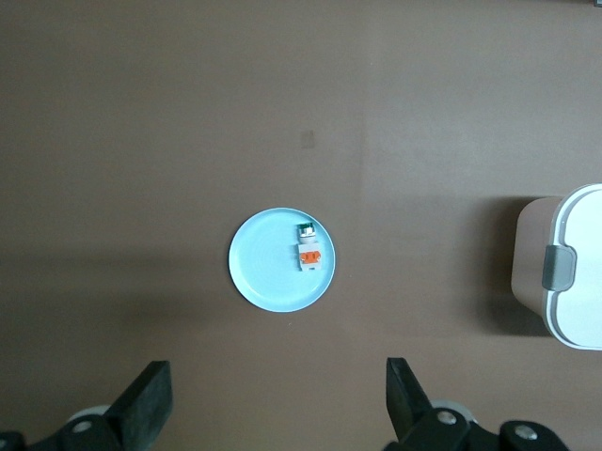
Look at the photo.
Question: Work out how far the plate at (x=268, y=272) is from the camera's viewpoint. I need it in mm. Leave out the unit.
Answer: 647

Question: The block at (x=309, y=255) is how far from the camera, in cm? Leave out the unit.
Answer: 61.9

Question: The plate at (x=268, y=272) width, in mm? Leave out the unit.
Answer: 187

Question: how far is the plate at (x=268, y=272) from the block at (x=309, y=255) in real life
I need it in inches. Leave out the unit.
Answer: 3.3

